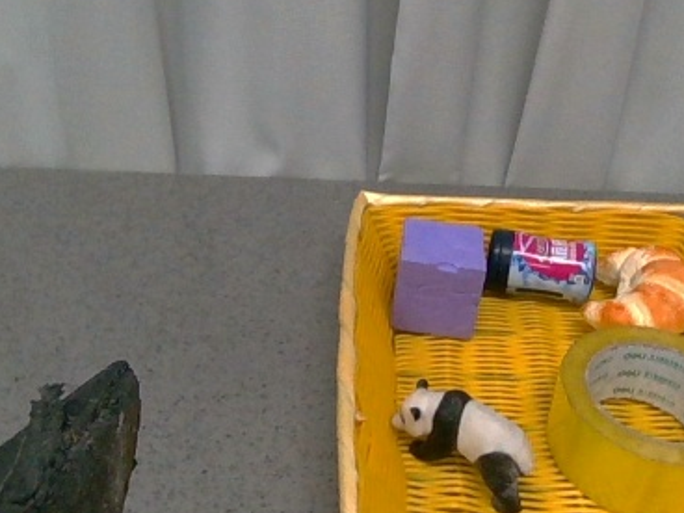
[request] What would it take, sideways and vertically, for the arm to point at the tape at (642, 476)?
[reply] Right 5.2 inches and down 9.1 inches.
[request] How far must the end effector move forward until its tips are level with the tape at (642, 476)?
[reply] About 8.0 inches.
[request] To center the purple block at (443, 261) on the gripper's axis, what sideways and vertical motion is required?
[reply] Right 1.4 inches and down 7.3 inches.
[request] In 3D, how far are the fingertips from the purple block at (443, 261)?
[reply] About 15.7 inches.
